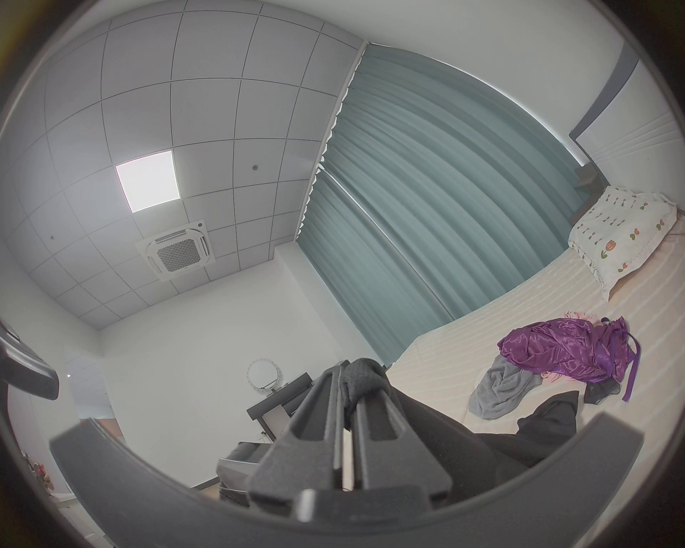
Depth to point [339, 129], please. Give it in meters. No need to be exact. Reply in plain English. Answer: I'd estimate 1.9 m.
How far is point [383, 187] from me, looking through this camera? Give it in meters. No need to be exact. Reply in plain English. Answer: It's roughly 1.8 m from the lens.
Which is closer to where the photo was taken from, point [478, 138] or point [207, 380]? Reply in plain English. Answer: I'd say point [478, 138].
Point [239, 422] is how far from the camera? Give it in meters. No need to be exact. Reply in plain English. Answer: I'd estimate 2.0 m.
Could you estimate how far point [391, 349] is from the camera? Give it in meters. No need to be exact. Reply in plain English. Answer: 2.6 m.
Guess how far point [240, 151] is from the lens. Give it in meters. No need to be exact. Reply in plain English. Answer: 1.6 m from the camera.
